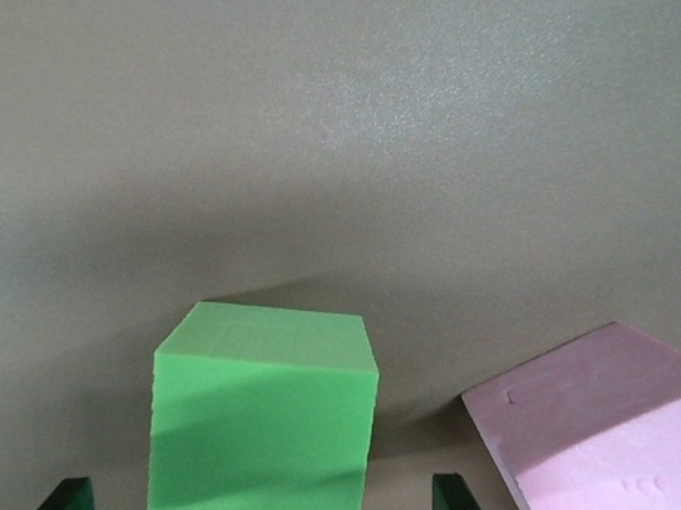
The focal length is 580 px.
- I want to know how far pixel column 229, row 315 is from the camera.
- 7.5 inches
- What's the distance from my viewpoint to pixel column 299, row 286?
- 8.1 inches
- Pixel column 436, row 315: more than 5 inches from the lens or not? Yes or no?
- Yes
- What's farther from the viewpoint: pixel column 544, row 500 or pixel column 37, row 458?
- Pixel column 37, row 458
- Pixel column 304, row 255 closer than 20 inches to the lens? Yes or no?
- Yes
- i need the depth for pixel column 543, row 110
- 7.8 inches
